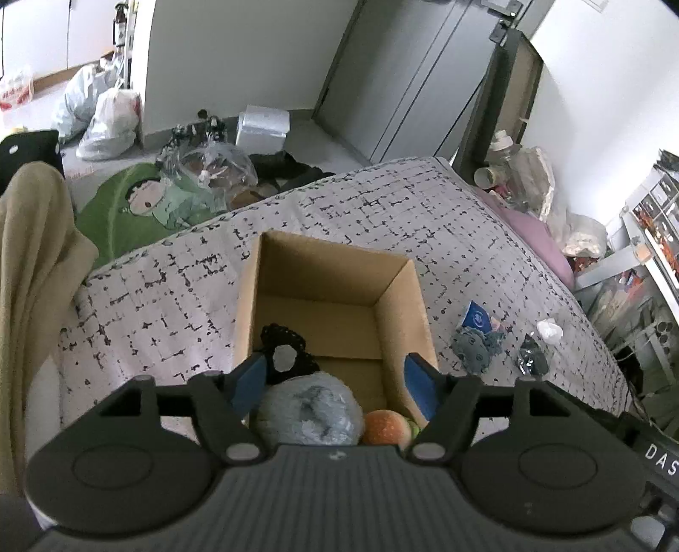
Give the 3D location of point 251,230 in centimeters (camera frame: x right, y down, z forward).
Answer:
(-10.8, -5.7, 37.9)

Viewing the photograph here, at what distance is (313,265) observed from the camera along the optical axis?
12.17 inches

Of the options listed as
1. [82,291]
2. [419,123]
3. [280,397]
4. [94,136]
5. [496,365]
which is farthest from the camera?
[419,123]

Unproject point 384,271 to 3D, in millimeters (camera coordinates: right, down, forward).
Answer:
(46, -4, 323)

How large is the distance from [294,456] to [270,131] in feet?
4.149

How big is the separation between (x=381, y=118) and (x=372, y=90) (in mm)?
148

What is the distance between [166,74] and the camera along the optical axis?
851 millimetres

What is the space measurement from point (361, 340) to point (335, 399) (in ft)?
0.374

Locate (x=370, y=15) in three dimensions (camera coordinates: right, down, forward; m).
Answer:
(0.145, -1.184, 1.073)

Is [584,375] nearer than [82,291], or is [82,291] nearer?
[82,291]

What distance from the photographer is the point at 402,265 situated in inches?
12.50

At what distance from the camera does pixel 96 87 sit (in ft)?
2.585

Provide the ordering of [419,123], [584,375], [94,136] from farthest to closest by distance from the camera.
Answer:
[419,123] > [94,136] > [584,375]

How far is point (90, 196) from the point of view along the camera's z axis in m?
0.816

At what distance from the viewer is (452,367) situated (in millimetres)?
361

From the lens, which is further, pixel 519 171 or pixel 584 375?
pixel 519 171

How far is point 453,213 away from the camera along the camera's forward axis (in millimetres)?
559

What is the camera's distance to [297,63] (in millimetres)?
1206

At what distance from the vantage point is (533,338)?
445 mm

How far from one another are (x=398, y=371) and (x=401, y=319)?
2.04 inches

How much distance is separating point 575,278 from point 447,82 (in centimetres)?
85.5

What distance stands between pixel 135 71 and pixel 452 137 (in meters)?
1.283
